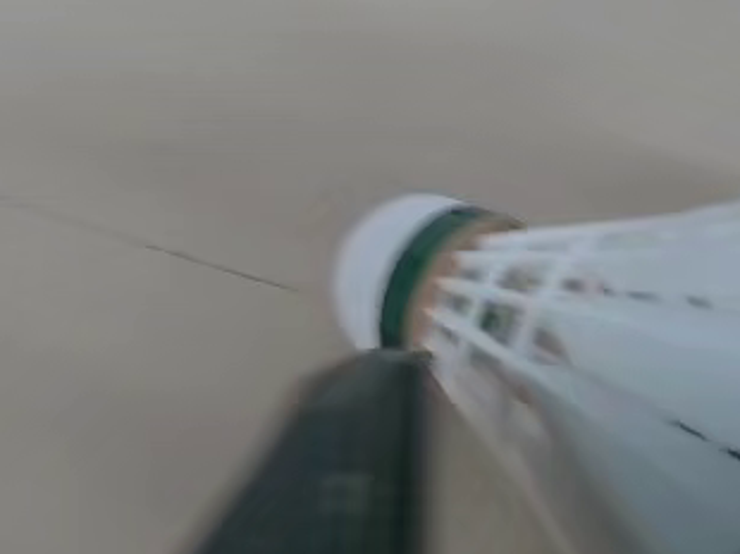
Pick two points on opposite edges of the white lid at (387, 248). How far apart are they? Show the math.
Physical size: about 2.1 cm
Edges: (341, 324), (421, 193)
Size in pixels = sqrt((421 - 341)^2 + (324 - 193)^2) = 153 px
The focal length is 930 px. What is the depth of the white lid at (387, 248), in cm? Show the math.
Depth = focal length * physical size / size in pixels = 930 * 2.1 / 153 = 12.8 cm
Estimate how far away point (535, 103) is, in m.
0.146
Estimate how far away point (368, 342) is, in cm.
11.4
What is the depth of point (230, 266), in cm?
12.9
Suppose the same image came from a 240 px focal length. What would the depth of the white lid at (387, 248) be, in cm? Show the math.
Depth = focal length * physical size / size in pixels = 240 * 2.1 / 153 = 3.3 cm
